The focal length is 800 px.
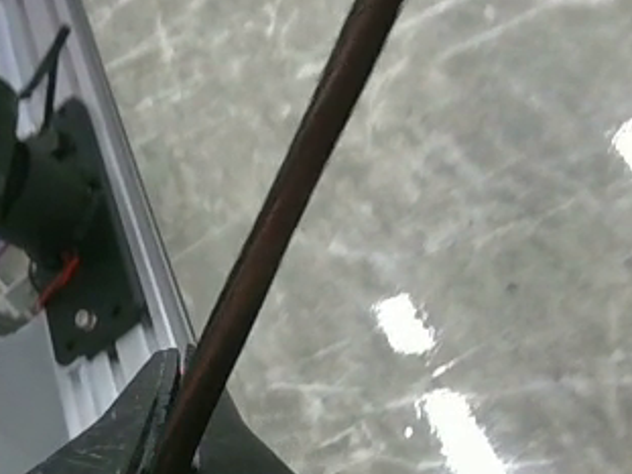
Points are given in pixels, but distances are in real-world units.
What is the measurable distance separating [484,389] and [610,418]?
0.163 ft

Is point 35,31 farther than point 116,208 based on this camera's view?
Yes

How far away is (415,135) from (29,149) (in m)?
0.225

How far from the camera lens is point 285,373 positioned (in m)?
0.395

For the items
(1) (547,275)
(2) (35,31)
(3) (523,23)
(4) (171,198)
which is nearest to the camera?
(1) (547,275)

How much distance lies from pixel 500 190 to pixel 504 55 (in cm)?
7.1

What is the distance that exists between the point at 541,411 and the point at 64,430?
0.901ft

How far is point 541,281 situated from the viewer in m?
0.347

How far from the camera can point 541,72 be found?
0.385 meters

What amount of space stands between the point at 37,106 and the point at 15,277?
14.3 cm

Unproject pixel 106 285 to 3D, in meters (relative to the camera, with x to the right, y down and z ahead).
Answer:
(-0.127, 0.030, 0.473)

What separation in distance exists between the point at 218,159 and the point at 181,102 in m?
0.062

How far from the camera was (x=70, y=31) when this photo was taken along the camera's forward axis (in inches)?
23.95

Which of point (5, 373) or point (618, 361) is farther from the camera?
point (5, 373)

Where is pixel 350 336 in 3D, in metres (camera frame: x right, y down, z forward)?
(0.015, 0.048, 0.384)

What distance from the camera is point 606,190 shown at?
34.8 cm

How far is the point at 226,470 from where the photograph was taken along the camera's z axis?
88 mm

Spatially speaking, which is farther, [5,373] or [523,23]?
[5,373]

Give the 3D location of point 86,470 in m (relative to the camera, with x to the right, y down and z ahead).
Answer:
(-0.026, 0.026, 0.086)

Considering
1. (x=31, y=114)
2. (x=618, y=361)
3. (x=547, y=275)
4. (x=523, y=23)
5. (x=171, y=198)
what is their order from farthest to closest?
(x=31, y=114) > (x=171, y=198) > (x=523, y=23) > (x=547, y=275) > (x=618, y=361)

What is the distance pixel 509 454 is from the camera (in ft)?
1.073

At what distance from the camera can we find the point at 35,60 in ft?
2.054

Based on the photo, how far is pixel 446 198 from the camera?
0.386 m
